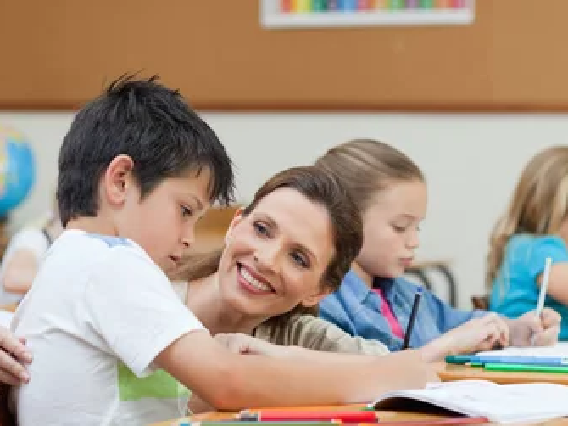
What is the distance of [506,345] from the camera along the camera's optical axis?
3.10 m

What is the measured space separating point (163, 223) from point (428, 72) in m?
3.44

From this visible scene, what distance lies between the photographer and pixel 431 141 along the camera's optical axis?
17.9ft

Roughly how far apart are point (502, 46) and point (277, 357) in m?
3.52

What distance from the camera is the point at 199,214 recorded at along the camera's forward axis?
2.19m

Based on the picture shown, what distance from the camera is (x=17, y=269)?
423 cm

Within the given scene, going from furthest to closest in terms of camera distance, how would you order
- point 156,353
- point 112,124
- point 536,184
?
point 536,184 > point 112,124 > point 156,353

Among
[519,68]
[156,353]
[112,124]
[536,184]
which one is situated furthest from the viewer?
[519,68]

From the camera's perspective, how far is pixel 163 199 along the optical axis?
2.13 metres

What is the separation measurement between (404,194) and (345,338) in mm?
602

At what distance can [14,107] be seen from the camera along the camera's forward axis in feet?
19.6

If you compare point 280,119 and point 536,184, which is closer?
point 536,184

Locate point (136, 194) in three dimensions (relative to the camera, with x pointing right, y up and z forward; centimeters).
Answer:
(-21, 3, 214)

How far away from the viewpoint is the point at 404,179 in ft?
10.2

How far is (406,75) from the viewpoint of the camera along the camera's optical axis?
215 inches

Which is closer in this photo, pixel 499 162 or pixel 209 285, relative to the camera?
pixel 209 285

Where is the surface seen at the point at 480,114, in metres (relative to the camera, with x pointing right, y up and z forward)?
(0.69, 0.34, 5.43)

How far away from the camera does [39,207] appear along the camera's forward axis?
235 inches

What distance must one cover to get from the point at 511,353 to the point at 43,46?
3492 millimetres

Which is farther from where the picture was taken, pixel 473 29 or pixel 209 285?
pixel 473 29

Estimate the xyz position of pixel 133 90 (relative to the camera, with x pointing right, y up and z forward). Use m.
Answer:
(-0.22, 0.18, 2.25)

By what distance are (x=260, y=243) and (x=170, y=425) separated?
0.59m

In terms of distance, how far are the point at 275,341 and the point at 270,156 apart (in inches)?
121
